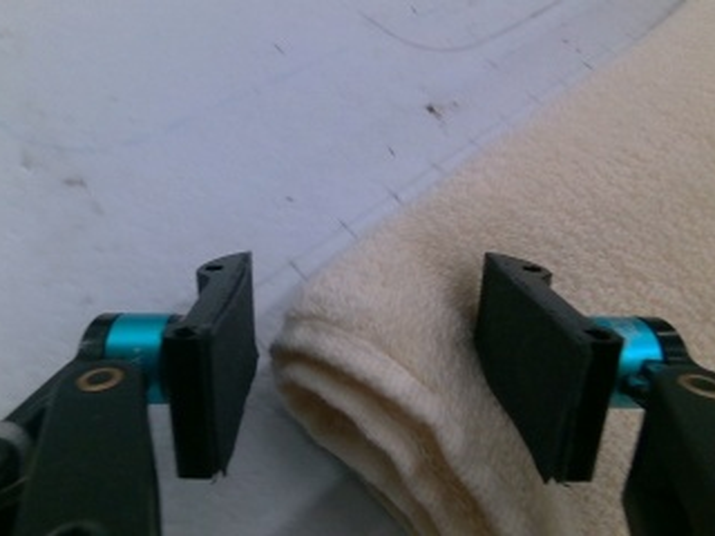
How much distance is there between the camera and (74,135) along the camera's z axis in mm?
129

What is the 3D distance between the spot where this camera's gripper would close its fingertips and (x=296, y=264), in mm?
21

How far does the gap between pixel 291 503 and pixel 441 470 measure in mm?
32

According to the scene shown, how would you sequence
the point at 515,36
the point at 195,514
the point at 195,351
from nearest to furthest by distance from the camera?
the point at 195,351, the point at 195,514, the point at 515,36

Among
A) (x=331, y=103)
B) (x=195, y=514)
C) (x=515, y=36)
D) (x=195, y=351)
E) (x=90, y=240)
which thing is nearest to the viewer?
(x=195, y=351)

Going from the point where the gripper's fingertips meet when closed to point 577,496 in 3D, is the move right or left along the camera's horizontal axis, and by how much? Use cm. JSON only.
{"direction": "right", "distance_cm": 3.9}

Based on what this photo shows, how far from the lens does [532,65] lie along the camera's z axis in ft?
0.631

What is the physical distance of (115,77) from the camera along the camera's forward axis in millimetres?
143

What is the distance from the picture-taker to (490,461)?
8.7cm

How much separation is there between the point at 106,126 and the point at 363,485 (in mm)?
117

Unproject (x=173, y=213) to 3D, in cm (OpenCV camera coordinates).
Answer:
(-4.8, -1.4, 12.3)

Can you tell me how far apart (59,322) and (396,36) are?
15.2 cm

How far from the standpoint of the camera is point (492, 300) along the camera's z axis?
0.314ft

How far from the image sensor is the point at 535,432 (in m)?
0.082

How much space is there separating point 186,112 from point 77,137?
3.1cm

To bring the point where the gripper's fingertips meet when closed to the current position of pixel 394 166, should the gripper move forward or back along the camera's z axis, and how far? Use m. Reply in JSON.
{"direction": "forward", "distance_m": 0.036}

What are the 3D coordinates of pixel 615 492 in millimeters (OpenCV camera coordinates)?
(47, 41, 93)

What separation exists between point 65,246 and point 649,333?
122 millimetres

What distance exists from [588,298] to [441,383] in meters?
0.050

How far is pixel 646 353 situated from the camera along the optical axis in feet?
0.260

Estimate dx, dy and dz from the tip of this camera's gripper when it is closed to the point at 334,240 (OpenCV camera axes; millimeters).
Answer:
(-7, -15, 17)

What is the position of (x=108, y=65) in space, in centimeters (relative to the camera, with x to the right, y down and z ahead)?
(-7.8, -6.3, 14.5)

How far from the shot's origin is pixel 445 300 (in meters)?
0.102

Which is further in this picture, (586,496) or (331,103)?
(331,103)

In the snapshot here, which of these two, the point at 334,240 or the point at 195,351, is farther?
the point at 334,240

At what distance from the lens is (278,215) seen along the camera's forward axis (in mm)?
131
